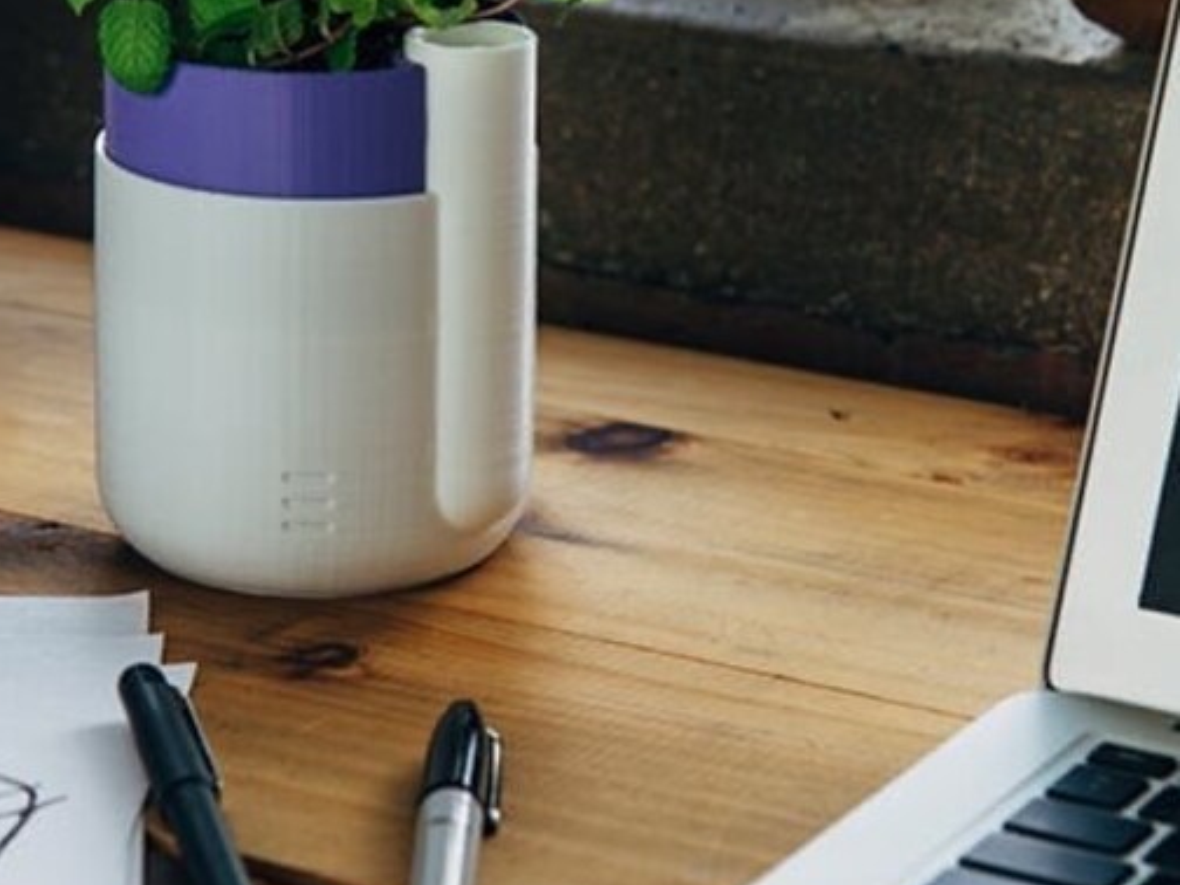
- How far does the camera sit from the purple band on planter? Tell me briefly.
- The purple band on planter sits about 115.0 centimeters away.
